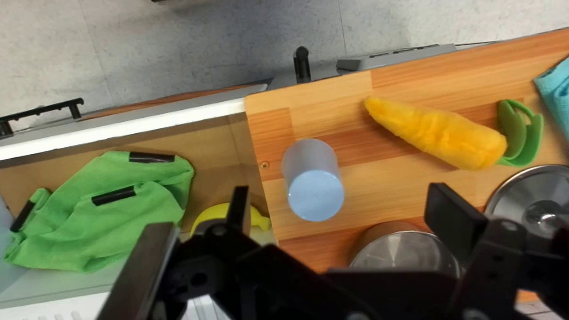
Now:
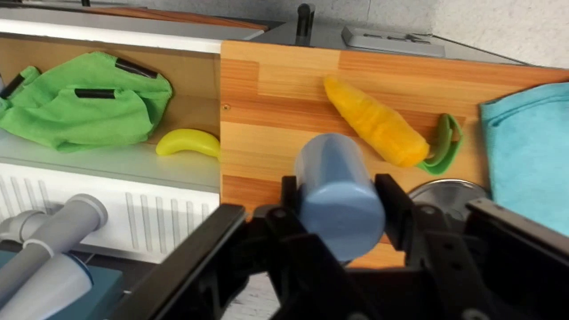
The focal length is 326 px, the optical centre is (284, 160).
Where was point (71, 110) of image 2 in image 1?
[91, 222]
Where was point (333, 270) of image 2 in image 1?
on the gripper
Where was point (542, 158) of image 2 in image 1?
out of view
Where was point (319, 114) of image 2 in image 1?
[367, 142]
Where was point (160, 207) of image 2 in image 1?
hidden
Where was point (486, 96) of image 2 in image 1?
[537, 69]
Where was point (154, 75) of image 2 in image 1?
[171, 159]
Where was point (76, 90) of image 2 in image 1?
[93, 199]
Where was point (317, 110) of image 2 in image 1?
[364, 138]
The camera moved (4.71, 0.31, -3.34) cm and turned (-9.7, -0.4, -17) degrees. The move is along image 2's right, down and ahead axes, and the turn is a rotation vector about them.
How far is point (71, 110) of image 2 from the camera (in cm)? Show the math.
Same point in image 1: (91, 222)
Lens distortion: small
Corrected for the turn = (91, 222) rotated by (9.7, 0.4, 17) degrees = (93, 109)
Disparity in x = 93 - 71 = 22 px
Pixels from centre = 93 - 284 = -191 px
Depth = (focal length · move right - pixels from centre · move ahead) / disparity = (326 · 4.71 - (-191) · (-3.34)) / 22 = (1535.46 - 637.94) / 22 = 897.52 / 22 = 40.8 cm
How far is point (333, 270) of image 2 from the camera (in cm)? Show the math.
Same point in image 1: it moves with the camera, so can't triangulate
Estimated depth ≈ 8.7 cm
